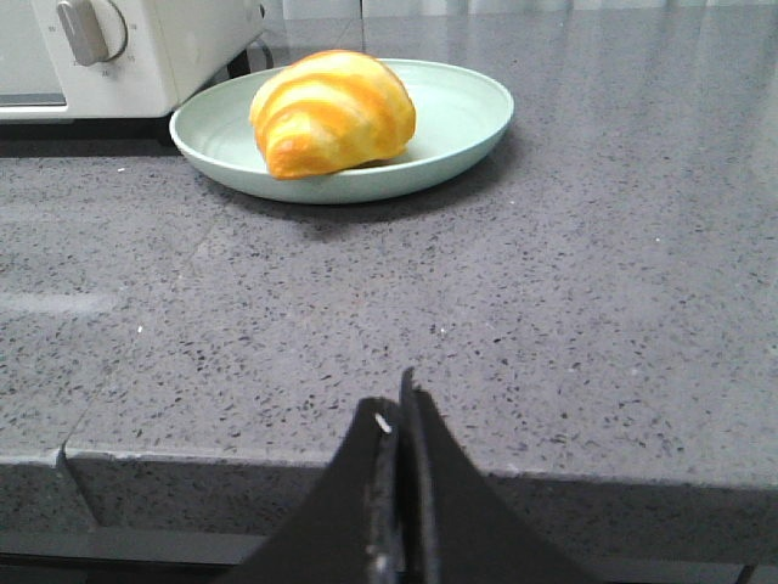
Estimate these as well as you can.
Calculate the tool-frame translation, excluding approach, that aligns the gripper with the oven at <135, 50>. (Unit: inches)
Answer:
Move 5.5 inches left and 2.8 inches up.
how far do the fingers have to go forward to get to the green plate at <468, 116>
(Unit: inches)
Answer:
11.5 inches ahead.
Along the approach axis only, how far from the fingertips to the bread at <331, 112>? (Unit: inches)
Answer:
Around 6.8 inches forward.
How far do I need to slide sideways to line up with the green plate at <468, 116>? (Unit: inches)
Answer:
Close to 1.9 inches right.
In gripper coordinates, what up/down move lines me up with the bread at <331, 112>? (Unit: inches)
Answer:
You'd move 1.8 inches up.
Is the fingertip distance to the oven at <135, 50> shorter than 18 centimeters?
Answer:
No
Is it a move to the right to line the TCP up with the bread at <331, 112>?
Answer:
No
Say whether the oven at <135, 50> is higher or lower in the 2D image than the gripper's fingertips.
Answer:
In the 2D image, the oven at <135, 50> appears higher than the gripper's fingertips.
